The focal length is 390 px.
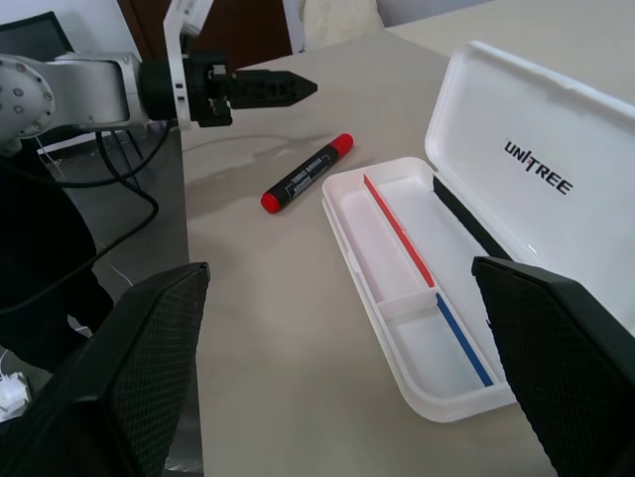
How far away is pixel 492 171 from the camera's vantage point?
0.846 ft

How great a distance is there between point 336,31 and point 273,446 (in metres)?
1.140

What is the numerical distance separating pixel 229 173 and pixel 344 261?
18.3 cm

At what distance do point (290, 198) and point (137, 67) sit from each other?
0.533ft

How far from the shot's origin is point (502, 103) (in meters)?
0.246

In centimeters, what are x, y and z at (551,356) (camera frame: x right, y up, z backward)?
(4.3, -2.2, -7.1)

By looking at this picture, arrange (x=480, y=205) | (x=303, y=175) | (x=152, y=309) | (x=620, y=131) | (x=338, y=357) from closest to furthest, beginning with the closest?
(x=152, y=309) → (x=620, y=131) → (x=338, y=357) → (x=480, y=205) → (x=303, y=175)

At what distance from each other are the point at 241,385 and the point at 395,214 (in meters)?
0.168

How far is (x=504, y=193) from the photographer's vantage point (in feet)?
0.817

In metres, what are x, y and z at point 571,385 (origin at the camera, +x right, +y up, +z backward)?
(0.044, -0.025, -0.066)

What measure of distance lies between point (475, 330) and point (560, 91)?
136 mm

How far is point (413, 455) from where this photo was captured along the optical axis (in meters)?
0.177

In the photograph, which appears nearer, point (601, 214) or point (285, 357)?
point (601, 214)

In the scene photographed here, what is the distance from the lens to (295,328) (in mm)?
243

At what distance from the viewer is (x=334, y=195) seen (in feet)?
1.080

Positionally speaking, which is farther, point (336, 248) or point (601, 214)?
point (336, 248)

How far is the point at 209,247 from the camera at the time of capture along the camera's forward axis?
0.316m

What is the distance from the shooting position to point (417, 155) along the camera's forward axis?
0.371 m

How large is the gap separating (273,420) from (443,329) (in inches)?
4.17

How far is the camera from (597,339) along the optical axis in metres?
0.061

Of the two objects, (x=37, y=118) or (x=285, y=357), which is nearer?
(x=285, y=357)

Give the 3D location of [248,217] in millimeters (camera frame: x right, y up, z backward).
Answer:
(-56, 18, -340)

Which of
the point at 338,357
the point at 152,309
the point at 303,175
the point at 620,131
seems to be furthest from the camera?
the point at 303,175
